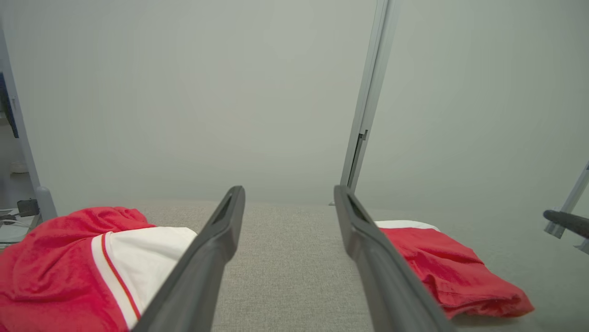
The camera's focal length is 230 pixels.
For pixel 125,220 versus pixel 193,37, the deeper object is pixel 193,37.
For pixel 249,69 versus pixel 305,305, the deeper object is pixel 249,69.
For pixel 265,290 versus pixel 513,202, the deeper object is pixel 513,202.
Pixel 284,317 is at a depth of 9.0in.
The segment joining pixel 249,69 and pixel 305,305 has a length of 22.3in.
